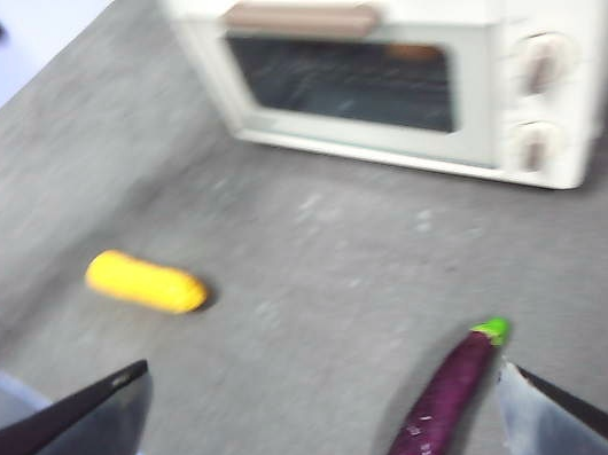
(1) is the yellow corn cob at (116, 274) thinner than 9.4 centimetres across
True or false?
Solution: true
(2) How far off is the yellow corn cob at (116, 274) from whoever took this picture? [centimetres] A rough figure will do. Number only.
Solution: 51
